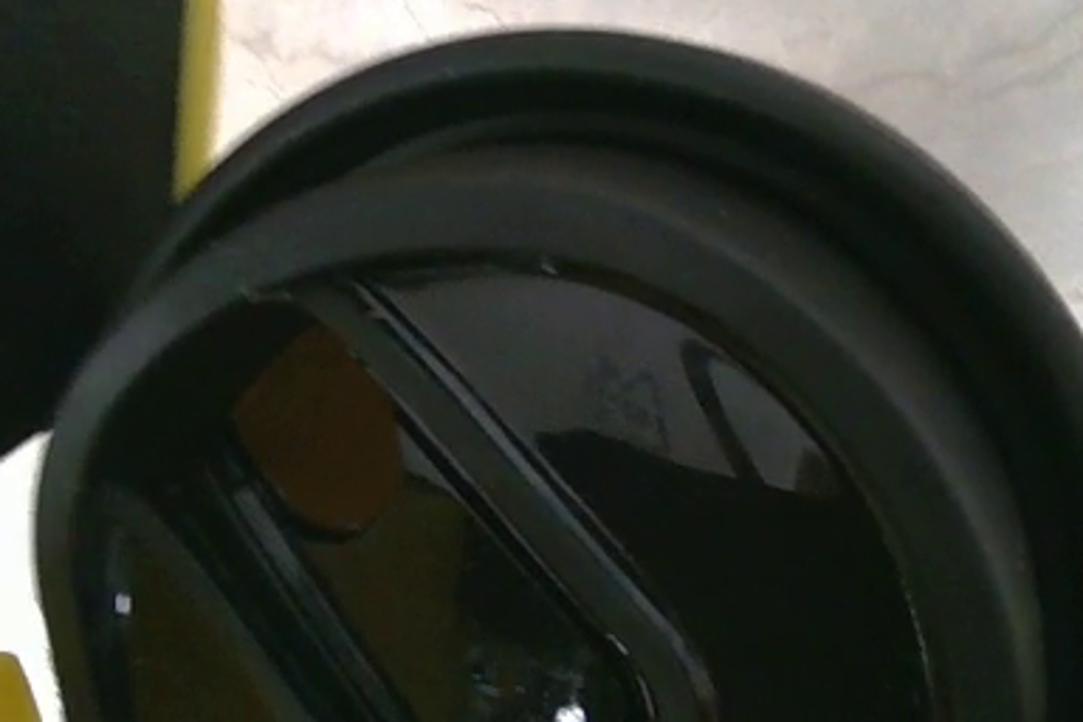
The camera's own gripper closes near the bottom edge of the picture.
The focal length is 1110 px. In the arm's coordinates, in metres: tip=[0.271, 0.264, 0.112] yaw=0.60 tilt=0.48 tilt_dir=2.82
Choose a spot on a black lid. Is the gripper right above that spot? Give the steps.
Black lid: at (616, 509)
Going straight down, the gripper lands at: (588, 703)
Offset right in the picture ≈ 0.008 m
Offset up in the picture ≈ 0.022 m
Picture right, in the arm's axes = (cos(yaw), sin(yaw)) = (cos(0.60), sin(0.60)) = (0.825, 0.565)
Picture up, in the arm's axes = (-sin(yaw), cos(yaw)) = (-0.565, 0.825)
Move = offset right × picture right + offset up × picture up = 0.008 × (0.825, 0.565) + 0.022 × (-0.565, 0.825) = (-0.006, 0.023) m
Goal = tip + move = (0.271, 0.264) + (-0.006, 0.023) = (0.265, 0.287) m
Length of the move = √((-0.006)² + 0.023²) = 0.024 m
Lined up (within 0.02 m)? 0.024 ≥ 0.02, so no
